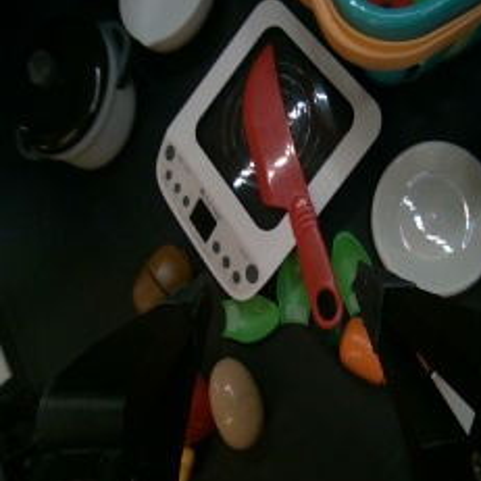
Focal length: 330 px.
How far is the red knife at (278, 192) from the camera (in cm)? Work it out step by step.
True size ≈ 3.7 cm
Edge pixels: (263, 197), (305, 185)
Size in the image = √((305 − 263)² + (197 − 185)²) = 44 px
Distance = focal length × true size / size in the image = 330 × 3.7 / 44 = 27.8 cm
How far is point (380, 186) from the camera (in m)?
0.286
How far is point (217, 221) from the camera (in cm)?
29.6
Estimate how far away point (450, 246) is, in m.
0.266
